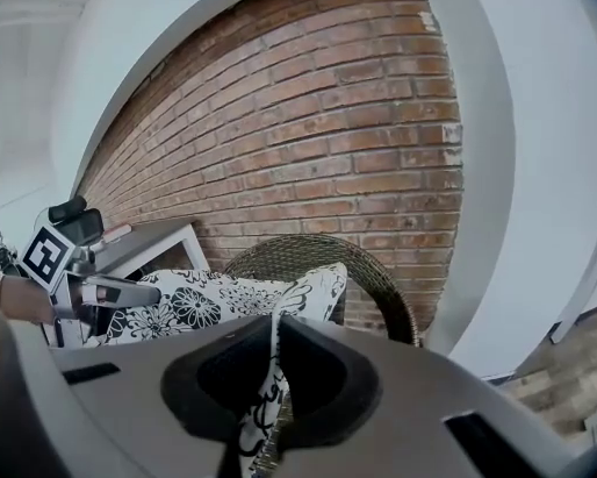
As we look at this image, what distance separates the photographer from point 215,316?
0.25 m

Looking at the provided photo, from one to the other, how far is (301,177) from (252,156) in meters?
0.18

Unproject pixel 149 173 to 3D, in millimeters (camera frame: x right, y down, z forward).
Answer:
(-783, -342, 700)

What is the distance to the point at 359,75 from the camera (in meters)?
0.34

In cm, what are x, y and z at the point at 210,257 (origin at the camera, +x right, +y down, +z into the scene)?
(-44.1, 9.8, 81.9)

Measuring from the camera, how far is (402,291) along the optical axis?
58.7 cm

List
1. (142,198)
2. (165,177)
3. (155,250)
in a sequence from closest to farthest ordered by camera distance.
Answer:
1. (155,250)
2. (165,177)
3. (142,198)

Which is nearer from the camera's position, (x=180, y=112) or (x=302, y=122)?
(x=302, y=122)

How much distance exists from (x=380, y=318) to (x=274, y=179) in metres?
0.68

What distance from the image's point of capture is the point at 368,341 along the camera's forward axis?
7.6 cm

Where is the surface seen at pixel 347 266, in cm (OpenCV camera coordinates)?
(12.8, 7.3, 45.1)

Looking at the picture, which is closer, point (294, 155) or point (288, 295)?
point (288, 295)

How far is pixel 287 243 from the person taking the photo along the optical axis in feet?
1.69

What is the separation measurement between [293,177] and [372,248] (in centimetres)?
33.5

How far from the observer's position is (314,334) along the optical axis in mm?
83

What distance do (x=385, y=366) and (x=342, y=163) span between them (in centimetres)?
48.7

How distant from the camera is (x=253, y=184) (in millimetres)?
565

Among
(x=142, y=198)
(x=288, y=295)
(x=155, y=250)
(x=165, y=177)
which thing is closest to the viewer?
(x=288, y=295)

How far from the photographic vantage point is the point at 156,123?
0.55 m

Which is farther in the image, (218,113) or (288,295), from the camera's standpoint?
(218,113)

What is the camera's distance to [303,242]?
0.50 metres

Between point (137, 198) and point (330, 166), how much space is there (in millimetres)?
1161

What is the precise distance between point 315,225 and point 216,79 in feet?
1.97
